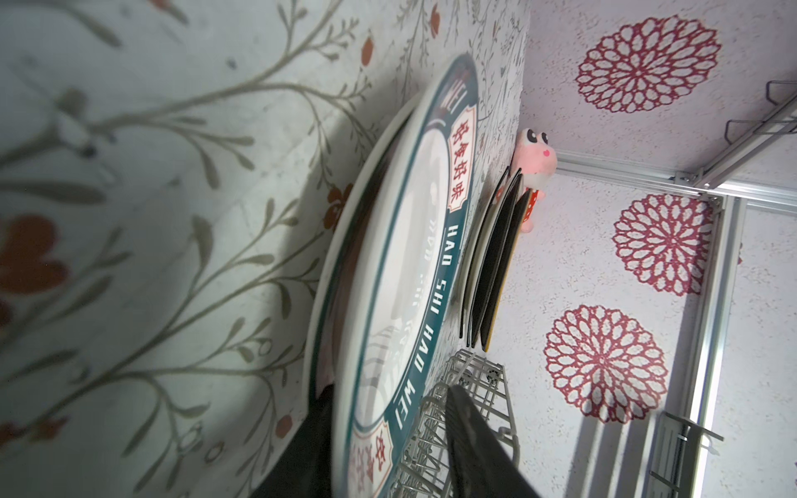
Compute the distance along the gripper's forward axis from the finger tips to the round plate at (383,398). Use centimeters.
3.1 centimeters

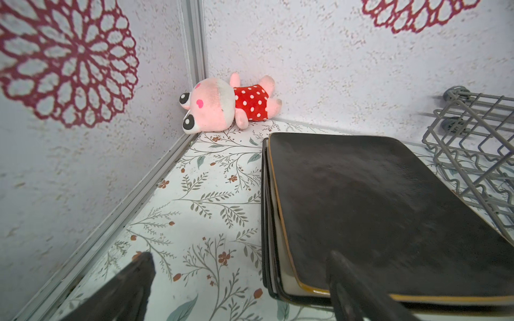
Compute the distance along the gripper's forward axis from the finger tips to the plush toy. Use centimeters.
28.6 centimeters

